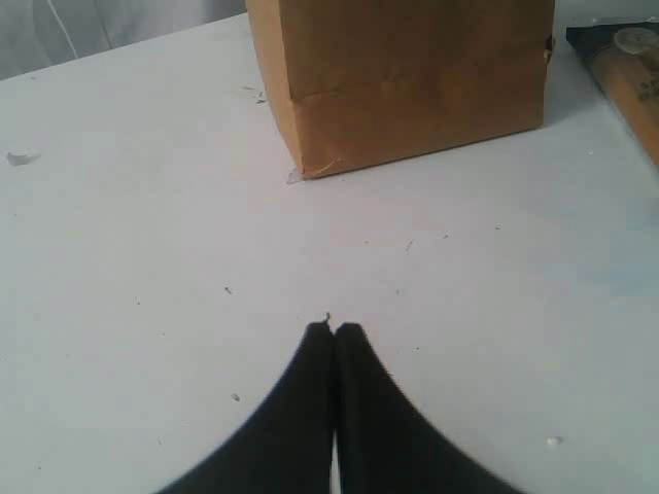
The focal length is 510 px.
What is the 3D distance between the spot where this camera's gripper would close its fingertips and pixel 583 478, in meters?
0.166

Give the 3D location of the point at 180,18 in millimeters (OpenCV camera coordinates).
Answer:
(-213, -298, 739)

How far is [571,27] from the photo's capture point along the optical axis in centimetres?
52.8

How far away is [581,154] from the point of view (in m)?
0.402

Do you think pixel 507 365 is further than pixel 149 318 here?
No

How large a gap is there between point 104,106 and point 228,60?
0.156 meters

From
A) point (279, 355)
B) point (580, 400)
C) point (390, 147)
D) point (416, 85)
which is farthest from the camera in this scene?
point (390, 147)

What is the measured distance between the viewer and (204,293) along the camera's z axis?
0.326 meters

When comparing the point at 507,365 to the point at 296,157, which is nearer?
the point at 507,365

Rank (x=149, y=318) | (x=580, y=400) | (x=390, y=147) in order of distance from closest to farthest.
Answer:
(x=580, y=400)
(x=149, y=318)
(x=390, y=147)

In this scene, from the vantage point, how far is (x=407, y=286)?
0.314m

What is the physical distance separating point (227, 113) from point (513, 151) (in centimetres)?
27.6

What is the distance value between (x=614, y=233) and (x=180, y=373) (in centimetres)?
28.3

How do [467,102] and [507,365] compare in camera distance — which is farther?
[467,102]

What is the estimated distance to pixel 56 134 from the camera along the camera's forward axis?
511 millimetres

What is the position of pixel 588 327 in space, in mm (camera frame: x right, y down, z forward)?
(142, 57, 279)

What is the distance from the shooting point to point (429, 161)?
16.35 inches

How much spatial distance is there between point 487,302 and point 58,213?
1.091 feet

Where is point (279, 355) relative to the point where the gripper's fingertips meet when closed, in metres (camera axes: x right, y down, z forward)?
(-0.029, 0.042, 0.164)

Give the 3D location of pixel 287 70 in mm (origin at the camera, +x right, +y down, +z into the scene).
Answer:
(-26, -102, 335)

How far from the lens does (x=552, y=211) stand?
35.5cm

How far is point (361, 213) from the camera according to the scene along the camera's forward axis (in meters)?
0.374

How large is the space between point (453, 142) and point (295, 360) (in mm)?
344

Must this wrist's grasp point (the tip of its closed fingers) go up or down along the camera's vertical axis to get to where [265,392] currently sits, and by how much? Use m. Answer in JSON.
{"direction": "down", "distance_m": 0.057}

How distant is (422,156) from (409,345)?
0.617ft

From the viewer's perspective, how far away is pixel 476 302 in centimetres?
30.0

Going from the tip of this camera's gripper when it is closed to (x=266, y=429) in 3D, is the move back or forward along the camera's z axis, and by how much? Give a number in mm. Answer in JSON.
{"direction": "back", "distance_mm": 46}
